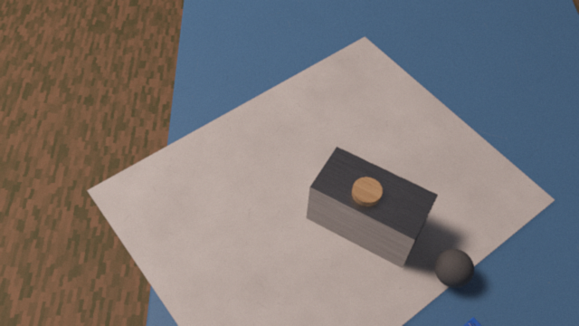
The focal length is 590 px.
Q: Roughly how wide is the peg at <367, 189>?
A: 1.1in
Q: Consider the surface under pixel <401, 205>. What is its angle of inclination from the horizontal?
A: 0°
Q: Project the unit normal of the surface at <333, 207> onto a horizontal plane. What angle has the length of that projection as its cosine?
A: 0°
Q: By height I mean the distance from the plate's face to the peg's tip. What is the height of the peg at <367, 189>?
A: 0.3in
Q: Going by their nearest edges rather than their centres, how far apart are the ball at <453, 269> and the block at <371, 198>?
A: 1.0in
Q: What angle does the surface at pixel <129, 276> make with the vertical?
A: 90°
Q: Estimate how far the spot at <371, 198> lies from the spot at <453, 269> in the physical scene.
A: 4.0in
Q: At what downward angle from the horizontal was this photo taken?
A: 56°
